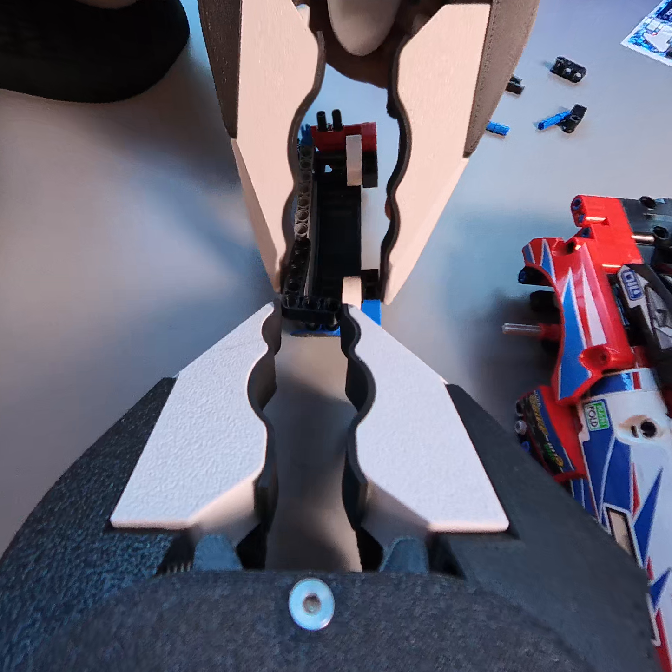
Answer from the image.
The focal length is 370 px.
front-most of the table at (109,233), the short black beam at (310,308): short black beam
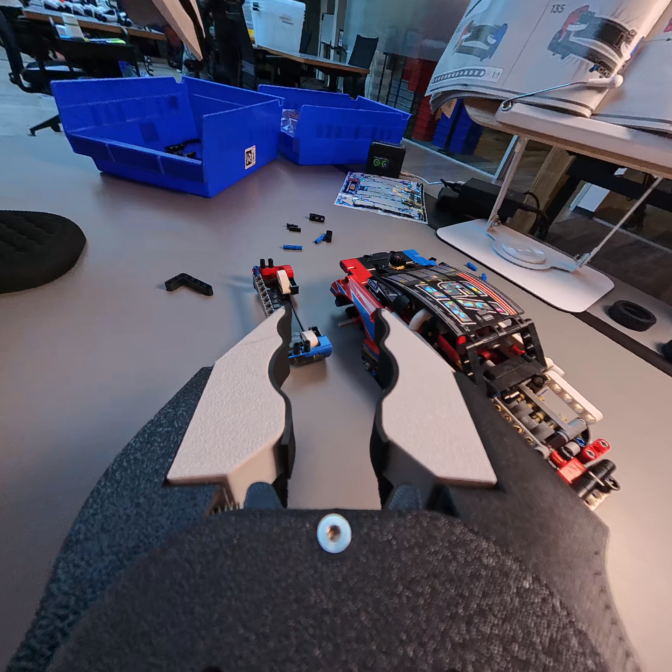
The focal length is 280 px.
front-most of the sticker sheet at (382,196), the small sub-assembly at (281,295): small sub-assembly
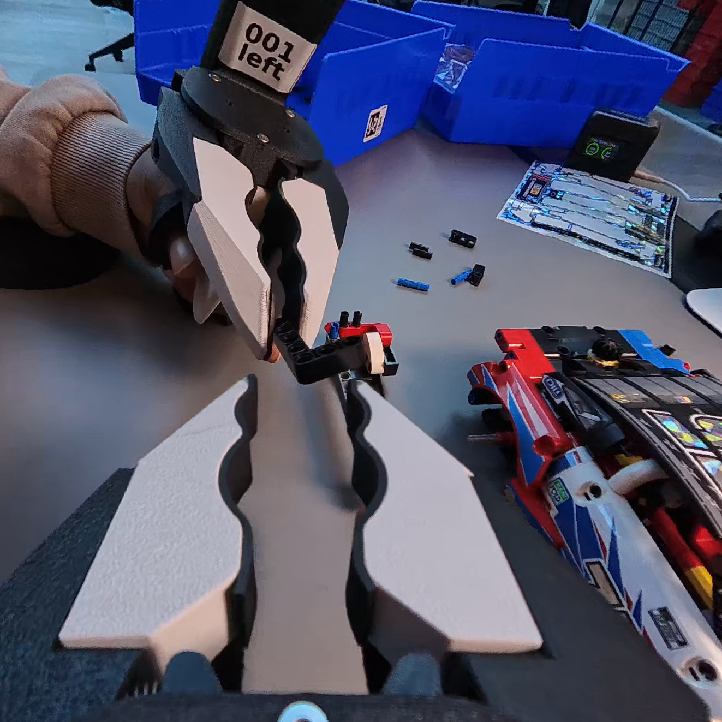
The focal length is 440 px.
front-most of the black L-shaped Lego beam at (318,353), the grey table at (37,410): black L-shaped Lego beam
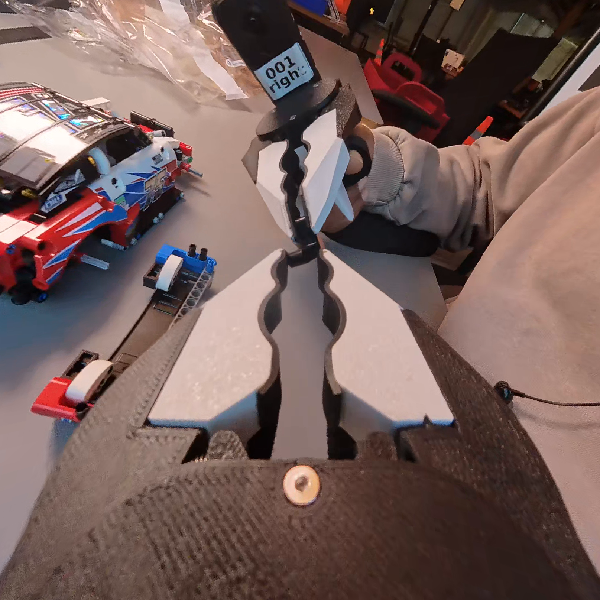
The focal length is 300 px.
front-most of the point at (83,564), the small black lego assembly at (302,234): point at (83,564)
